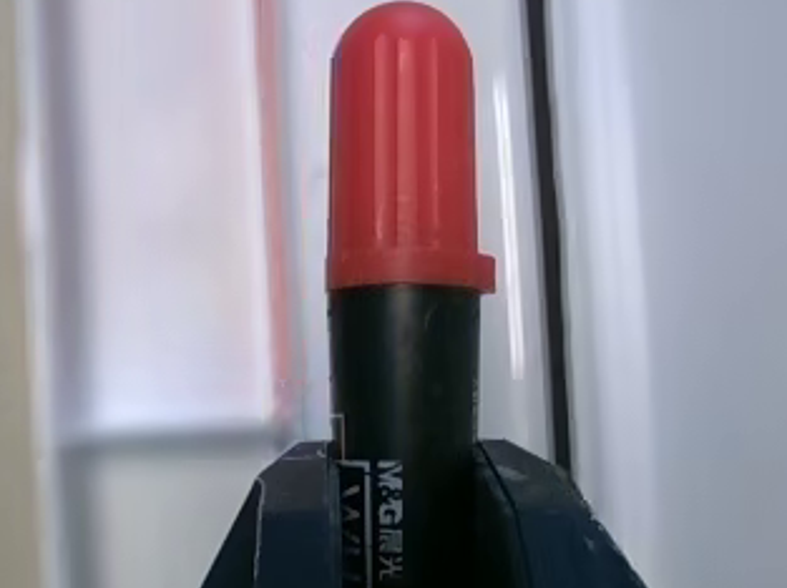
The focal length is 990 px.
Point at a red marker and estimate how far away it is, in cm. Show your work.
Position in the image: (406, 270)
Opposite edges: (335, 443), (473, 443)
Apparent span = 473 - 335 = 138 px
Actual span ~ 1.7 cm
Depth = focal length * actual span / apparent span = 990 * 1.7 / 138 = 12.2 cm
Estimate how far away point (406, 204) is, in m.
0.117
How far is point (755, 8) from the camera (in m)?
0.144
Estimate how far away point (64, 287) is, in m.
0.167
